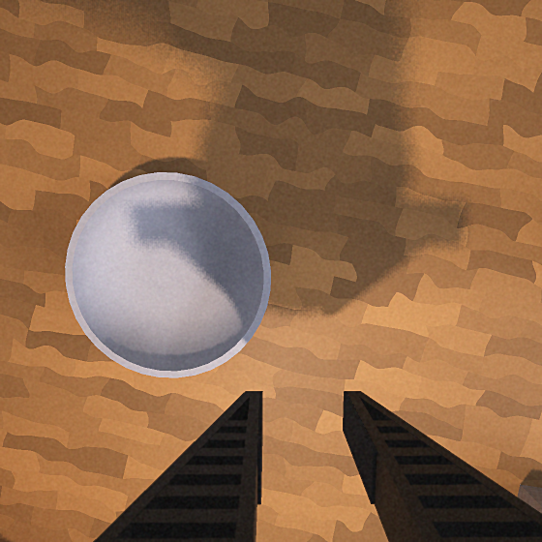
How far away does the bowl @ (x=167, y=275) sit from the point where this was shot?
Answer:
Somewhere near 6.7 in.
Quick check: how far is point (x=332, y=56) from point (x=108, y=239)?
Answer:
Around 5.1 in.
What's the camera depth reading for point (x=81, y=494)?
Answer:
Its depth is about 7.3 in.
Depth of point (x=108, y=239) from the viewer?
Answer:
I'd say 6.4 in.
How far is point (x=332, y=56) from where the picture was taken?
Answer:
6.4 in, roughly.
what depth is point (x=390, y=378) at
Answer:
The camera is 7.0 in from point (x=390, y=378).
How much is the distance from point (x=143, y=150) to the bowl @ (x=167, y=275)?
Answer:
Somewhere around 2.3 in.
